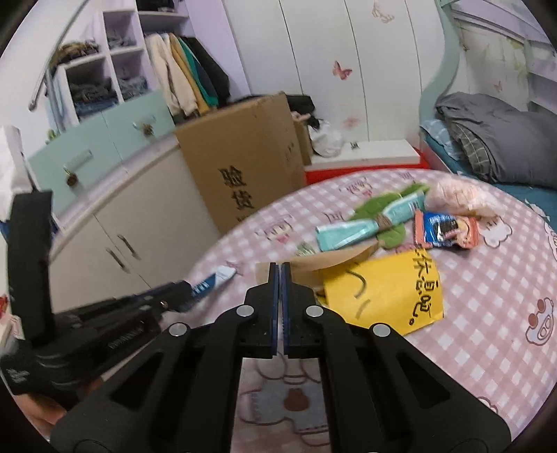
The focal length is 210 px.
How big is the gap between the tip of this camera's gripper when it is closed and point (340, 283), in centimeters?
4.7

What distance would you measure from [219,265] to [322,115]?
4.254 feet

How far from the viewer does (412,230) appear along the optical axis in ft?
0.716

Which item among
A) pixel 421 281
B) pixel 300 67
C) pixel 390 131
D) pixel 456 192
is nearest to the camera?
pixel 421 281

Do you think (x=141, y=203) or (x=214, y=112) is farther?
(x=214, y=112)

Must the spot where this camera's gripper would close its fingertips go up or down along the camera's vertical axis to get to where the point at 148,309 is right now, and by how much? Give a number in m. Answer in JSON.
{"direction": "down", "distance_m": 0.020}

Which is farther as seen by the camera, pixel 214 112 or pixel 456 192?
pixel 214 112

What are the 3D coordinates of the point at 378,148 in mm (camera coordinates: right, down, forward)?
(599, -395, 1159)

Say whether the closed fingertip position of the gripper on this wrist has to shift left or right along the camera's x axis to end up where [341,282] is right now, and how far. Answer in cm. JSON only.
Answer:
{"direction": "right", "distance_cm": 4.3}

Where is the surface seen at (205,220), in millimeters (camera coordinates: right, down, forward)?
(-380, 32, 1059)

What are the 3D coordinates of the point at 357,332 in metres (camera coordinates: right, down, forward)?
(0.030, 0.045, 0.070)

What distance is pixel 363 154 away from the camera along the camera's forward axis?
1138 mm

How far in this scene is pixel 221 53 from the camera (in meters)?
1.072

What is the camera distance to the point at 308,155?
1.164 meters

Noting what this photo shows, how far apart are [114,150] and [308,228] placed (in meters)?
0.828

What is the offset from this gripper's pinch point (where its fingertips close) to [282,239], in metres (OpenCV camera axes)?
(0.002, -0.005, 0.138)

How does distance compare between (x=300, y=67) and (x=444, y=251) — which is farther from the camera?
(x=300, y=67)

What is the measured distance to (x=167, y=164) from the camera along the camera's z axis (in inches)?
32.28

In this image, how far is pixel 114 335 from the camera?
0.068 metres

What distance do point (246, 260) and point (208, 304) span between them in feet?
0.234

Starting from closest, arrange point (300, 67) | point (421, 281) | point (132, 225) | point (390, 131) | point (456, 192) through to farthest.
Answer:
point (421, 281)
point (456, 192)
point (132, 225)
point (300, 67)
point (390, 131)

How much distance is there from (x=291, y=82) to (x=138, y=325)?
1.431m

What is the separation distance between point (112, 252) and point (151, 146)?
0.520m

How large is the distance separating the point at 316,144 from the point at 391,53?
2.598 ft

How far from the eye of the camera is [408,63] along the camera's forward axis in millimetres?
889

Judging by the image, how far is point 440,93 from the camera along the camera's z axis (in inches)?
35.60

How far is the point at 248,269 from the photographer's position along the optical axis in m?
0.238
